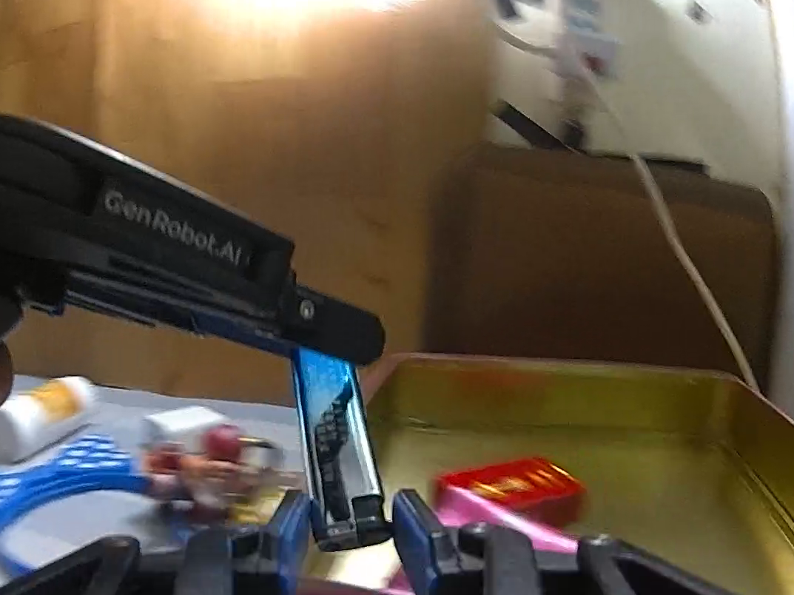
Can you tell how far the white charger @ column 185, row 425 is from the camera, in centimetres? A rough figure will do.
41 centimetres

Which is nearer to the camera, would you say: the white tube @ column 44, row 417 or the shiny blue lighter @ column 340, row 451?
the shiny blue lighter

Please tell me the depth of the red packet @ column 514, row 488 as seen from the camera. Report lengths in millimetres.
317 millimetres

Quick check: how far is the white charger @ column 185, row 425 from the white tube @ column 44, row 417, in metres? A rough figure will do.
0.13 metres

